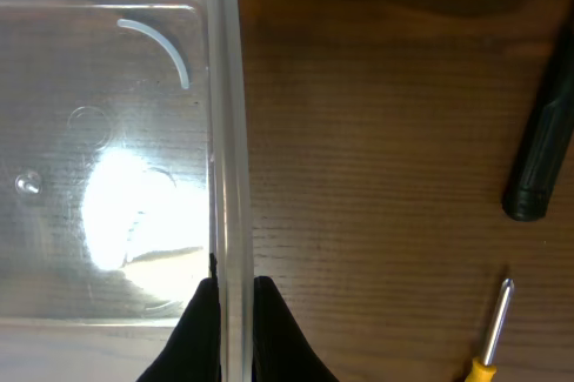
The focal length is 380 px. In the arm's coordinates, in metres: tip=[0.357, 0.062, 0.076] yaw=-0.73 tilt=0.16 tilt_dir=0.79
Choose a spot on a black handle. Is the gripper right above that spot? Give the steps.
Black handle: at (560, 104)
Spot straight below the gripper: (231, 193)
Error right in the picture: about 0.138 m
Error up in the picture: about 0.043 m
Picture right, in the arm's axes = (cos(yaw), sin(yaw)) = (cos(-0.73), sin(-0.73)) = (0.745, -0.667)
Picture up, in the arm's axes = (-sin(yaw), cos(yaw)) = (0.667, 0.745)
Move = error right * picture right + error up * picture up = 0.138 * (0.745, -0.667) + 0.043 * (0.667, 0.745) = (0.131, -0.060) m
New position = tip + move = (0.357, 0.062) + (0.131, -0.060) = (0.488, 0.002) m
Distance to move = sqrt(0.131^2 + (-0.060)^2) = 0.144 m
Lined up (within 0.02 m)? 0.144 >= 0.02, so no
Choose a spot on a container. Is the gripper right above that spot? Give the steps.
Container: at (53, 162)
Spot straight below the gripper: (231, 193)
Error right in the picture: about -0.083 m
Error up in the picture: about 0.015 m
Picture right, in the arm's axes = (cos(yaw), sin(yaw)) = (cos(-0.73), sin(-0.73)) = (0.745, -0.667)
Picture up, in the arm's axes = (-sin(yaw), cos(yaw)) = (0.667, 0.745)
Move = error right * picture right + error up * picture up = -0.083 * (0.745, -0.667) + 0.015 * (0.667, 0.745) = (-0.052, 0.067) m
New position = tip + move = (0.357, 0.062) + (-0.052, 0.067) = (0.305, 0.129) m
Distance to move = sqrt((-0.052)^2 + 0.067^2) = 0.085 m
Lined up (within 0.02 m)? 0.085 >= 0.02, so no
